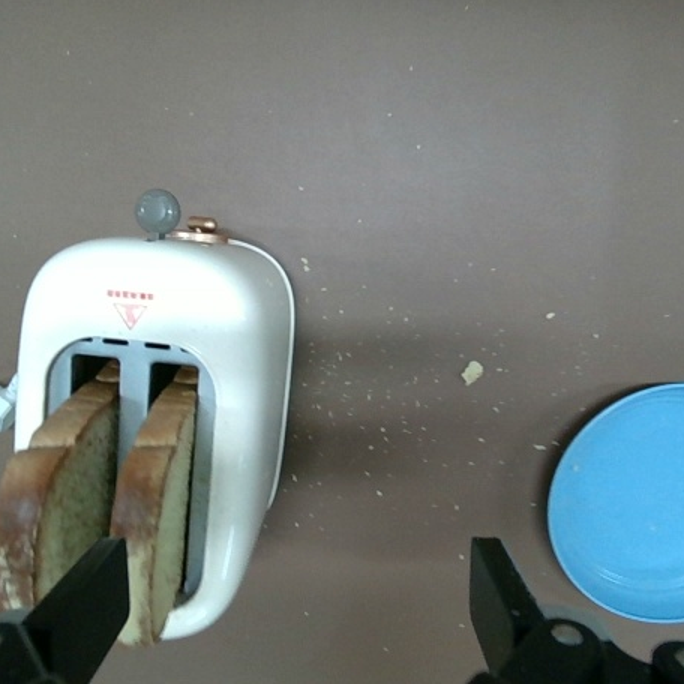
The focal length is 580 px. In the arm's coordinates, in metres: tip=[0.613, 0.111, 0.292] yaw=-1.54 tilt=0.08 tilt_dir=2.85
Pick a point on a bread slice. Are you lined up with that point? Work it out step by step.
Bread slice: at (150, 504)
Where the gripper would land: (334, 348)
Offset right in the picture ≈ -0.069 m
Offset up in the picture ≈ -0.020 m
Picture right, in the arm's axes = (cos(yaw), sin(yaw)) = (cos(-1.54), sin(-1.54)) = (0.031, -1.000)
Picture up, in the arm's axes = (-sin(yaw), cos(yaw)) = (1.000, 0.031)
Move = offset right · picture right + offset up · picture up = -0.069 · (0.031, -1.000) + (-0.020) · (1.000, 0.031) = (-0.022, 0.068) m
New position = tip + move = (0.613, 0.111) + (-0.022, 0.068) = (0.591, 0.179) m
Length of the move = √((-0.022)² + 0.068²) = 0.071 m
Lined up (within 0.02 m)? 0.071 ≥ 0.02, so no
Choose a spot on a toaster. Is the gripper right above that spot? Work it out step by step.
Toaster: at (171, 300)
Where the gripper would land: (334, 348)
Offset right in the picture ≈ -0.076 m
Offset up in the picture ≈ 0.056 m
Picture right, in the arm's axes = (cos(yaw), sin(yaw)) = (cos(-1.54), sin(-1.54)) = (0.031, -1.000)
Picture up, in the arm's axes = (-sin(yaw), cos(yaw)) = (1.000, 0.031)
Move = offset right · picture right + offset up · picture up = -0.076 · (0.031, -1.000) + 0.056 · (1.000, 0.031) = (0.054, 0.078) m
New position = tip + move = (0.613, 0.111) + (0.054, 0.078) = (0.667, 0.189) m
Length of the move = √(0.054² + 0.078²) = 0.095 m
Lined up (within 0.02 m)? 0.095 ≥ 0.02, so no
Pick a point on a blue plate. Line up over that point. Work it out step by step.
Blue plate: at (674, 518)
Where the gripper would land: (334, 348)
Offset right in the picture ≈ 0.275 m
Offset up in the picture ≈ -0.144 m
Picture right, in the arm's axes = (cos(yaw), sin(yaw)) = (cos(-1.54), sin(-1.54)) = (0.031, -1.000)
Picture up, in the arm's axes = (-sin(yaw), cos(yaw)) = (1.000, 0.031)
Move = offset right · picture right + offset up · picture up = 0.275 · (0.031, -1.000) + (-0.144) · (1.000, 0.031) = (-0.135, -0.279) m
New position = tip + move = (0.613, 0.111) + (-0.135, -0.279) = (0.478, -0.168) m
Length of the move = √((-0.135)² + (-0.279)²) = 0.310 m
Already lined up (within 0.02 m)? 0.310 ≥ 0.02, so no
